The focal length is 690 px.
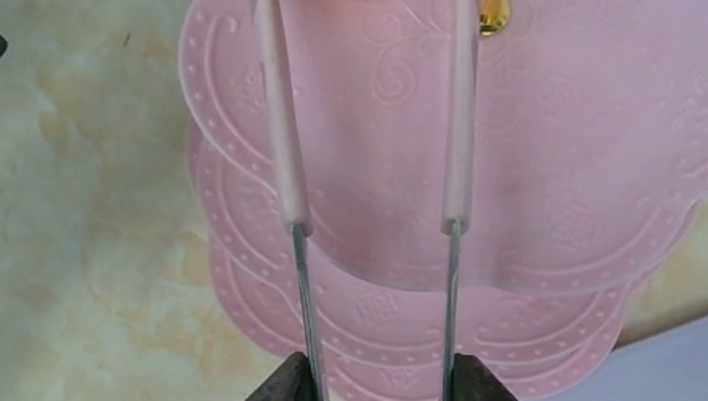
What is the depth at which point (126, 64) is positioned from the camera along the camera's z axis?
0.407 m

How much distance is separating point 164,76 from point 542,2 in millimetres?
272

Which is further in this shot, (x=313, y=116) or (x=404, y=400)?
(x=404, y=400)

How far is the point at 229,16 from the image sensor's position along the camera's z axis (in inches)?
7.16

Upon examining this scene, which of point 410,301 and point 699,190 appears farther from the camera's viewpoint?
point 410,301

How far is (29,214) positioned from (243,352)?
143mm

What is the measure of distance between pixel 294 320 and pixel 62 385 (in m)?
0.135

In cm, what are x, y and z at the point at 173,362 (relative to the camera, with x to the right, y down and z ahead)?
(-9.9, 9.0, 38.1)

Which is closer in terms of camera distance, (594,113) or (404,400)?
(594,113)

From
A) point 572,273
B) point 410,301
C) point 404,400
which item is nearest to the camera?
point 572,273

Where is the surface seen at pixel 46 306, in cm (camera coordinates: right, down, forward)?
(-17.0, 6.0, 38.9)

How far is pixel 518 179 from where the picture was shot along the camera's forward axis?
175 mm

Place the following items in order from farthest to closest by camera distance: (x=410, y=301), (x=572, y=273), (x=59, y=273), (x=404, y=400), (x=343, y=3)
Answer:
1. (x=59, y=273)
2. (x=404, y=400)
3. (x=410, y=301)
4. (x=343, y=3)
5. (x=572, y=273)

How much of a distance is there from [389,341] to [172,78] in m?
0.223

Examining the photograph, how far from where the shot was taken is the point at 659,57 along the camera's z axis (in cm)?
17.5

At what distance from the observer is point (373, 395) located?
0.356 m

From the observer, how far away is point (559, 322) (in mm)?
359

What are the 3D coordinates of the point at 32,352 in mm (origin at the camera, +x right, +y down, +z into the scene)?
(-177, 85, 386)

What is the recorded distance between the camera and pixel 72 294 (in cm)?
39.0

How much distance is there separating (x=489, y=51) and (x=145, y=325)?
10.82 inches

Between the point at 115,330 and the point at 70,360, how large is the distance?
0.030m

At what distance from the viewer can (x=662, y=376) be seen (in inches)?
14.28

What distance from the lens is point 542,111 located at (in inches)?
7.01
